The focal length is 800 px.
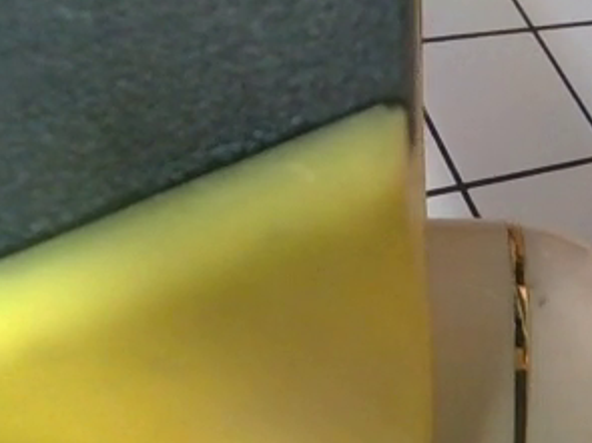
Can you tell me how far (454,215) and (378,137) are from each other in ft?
1.156

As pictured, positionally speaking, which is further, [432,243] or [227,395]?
[432,243]

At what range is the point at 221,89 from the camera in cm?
4.1

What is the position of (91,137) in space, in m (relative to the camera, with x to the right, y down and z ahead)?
(-0.011, -0.005, 0.043)

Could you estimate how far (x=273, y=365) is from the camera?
49 mm

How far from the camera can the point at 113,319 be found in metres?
0.046

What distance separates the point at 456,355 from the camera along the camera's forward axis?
6.7 cm

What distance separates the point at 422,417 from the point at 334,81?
2.8cm

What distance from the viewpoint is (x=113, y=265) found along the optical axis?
1.76 inches

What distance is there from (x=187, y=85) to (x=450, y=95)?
40.4 centimetres

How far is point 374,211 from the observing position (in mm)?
42

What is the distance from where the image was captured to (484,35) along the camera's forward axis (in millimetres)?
461

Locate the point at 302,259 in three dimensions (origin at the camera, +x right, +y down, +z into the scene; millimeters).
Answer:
(0, 2, 43)

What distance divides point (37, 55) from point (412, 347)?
0.089ft

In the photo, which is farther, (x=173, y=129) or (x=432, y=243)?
(x=432, y=243)

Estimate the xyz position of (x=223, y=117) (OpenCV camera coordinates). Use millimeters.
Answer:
(-4, -5, 42)

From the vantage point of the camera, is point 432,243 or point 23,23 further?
point 432,243

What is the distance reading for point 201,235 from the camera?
43 millimetres

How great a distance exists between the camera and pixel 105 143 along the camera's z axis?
43 millimetres
